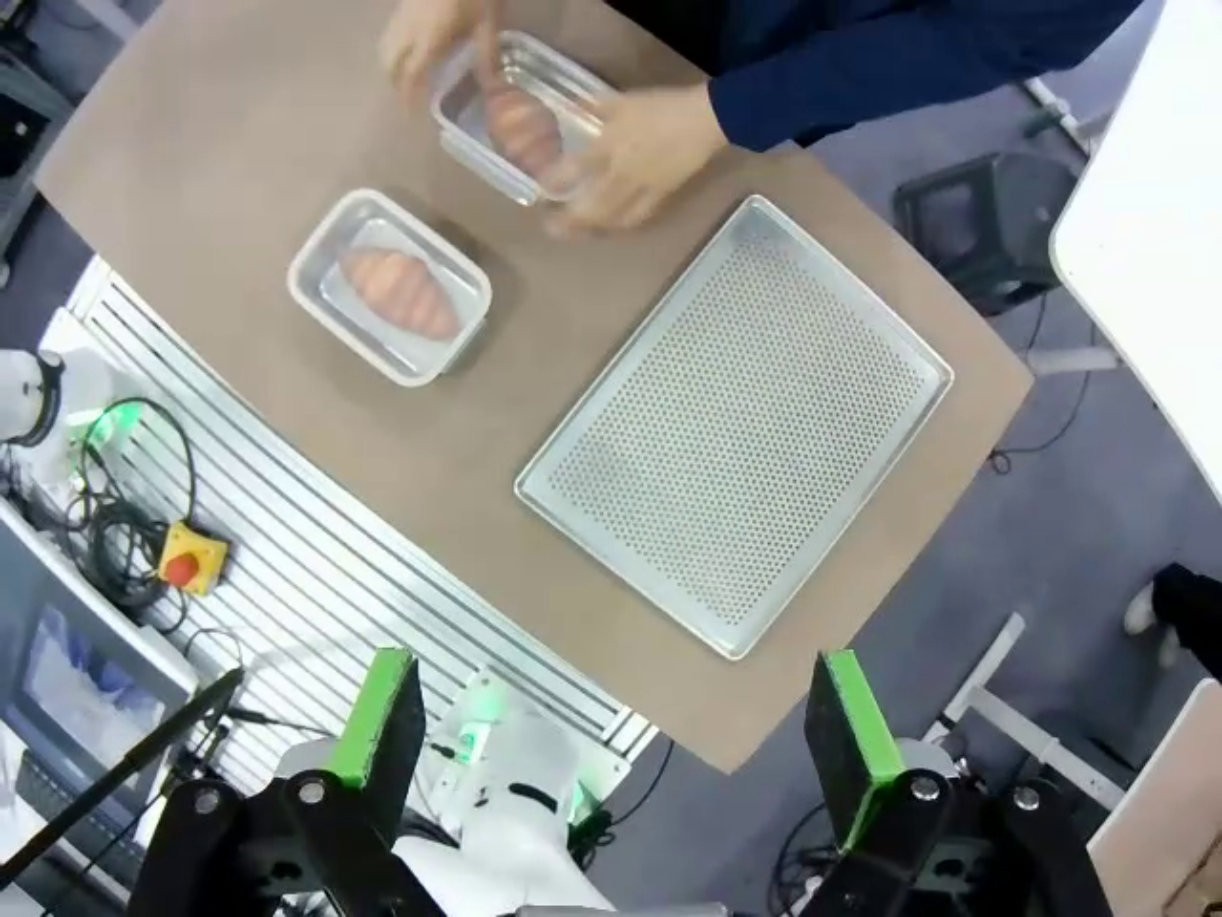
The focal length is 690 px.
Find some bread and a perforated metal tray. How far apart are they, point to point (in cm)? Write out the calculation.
Bread: at (396, 285), depth: about 64.7 cm
Perforated metal tray: at (718, 457), depth: about 71.2 cm
Difference across the image: about 36.7 cm
Depth difference = 71.2 - 64.7 = 6.5 cm
Distance = sqrt(difference across the image^2 + depth difference^2) = sqrt(36.7^2 + 6.5^2) = 37.3 cm
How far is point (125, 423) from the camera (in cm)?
80.0
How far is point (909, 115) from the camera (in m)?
1.571
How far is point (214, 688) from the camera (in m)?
0.718
